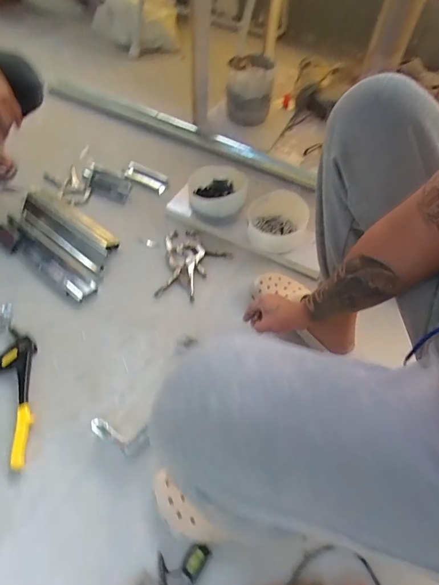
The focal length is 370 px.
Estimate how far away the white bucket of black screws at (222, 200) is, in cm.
97.9
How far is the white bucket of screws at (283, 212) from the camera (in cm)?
91.7
